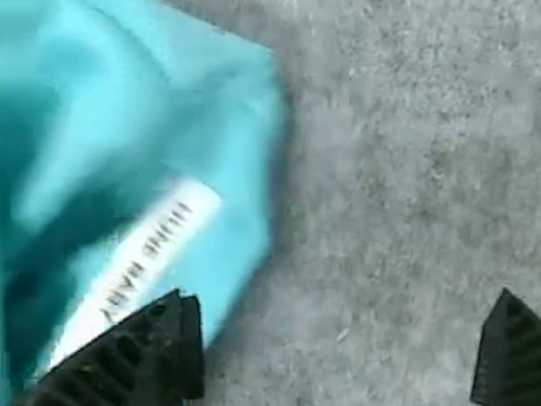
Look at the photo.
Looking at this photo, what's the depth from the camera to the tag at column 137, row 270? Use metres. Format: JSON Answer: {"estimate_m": 0.142}
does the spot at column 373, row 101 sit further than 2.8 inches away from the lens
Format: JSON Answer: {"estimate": true}
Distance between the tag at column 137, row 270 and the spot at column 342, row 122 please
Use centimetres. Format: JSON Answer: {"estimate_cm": 5.5}
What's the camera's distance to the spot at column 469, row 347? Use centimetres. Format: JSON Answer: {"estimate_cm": 16.9}
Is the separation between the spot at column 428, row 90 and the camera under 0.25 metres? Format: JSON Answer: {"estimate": true}
